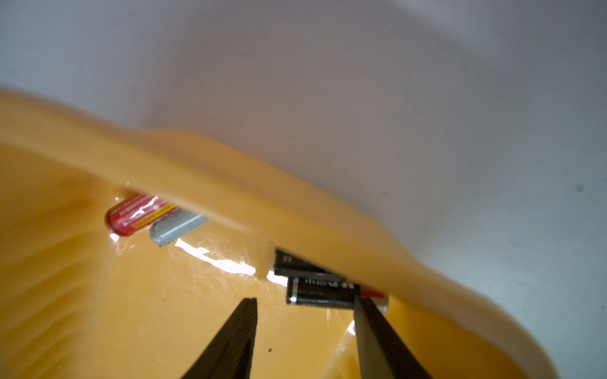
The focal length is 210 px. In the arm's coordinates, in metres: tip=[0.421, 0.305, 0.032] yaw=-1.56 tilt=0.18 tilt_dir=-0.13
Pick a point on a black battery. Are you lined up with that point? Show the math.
Black battery: pixel (320, 292)
Spot straight below the gripper: (304, 309)
Offset right in the image: about 0.007 m
Offset up in the image: about 0.008 m
Image right, in the arm's axes = (cos(yaw), sin(yaw)) = (cos(-1.56), sin(-1.56)) = (0.011, -1.000)
Image up, in the arm's axes = (-sin(yaw), cos(yaw)) = (1.000, 0.011)
Move = offset right * image right + offset up * image up = 0.007 * (0.011, -1.000) + 0.008 * (1.000, 0.011) = (0.008, -0.007) m
Goal = tip + move = (0.421, 0.305) + (0.008, -0.007) = (0.429, 0.298) m
Distance to move = sqrt(0.008^2 + (-0.007)^2) = 0.011 m
Lined up (within 0.02 m)? 0.011 < 0.02, so yes
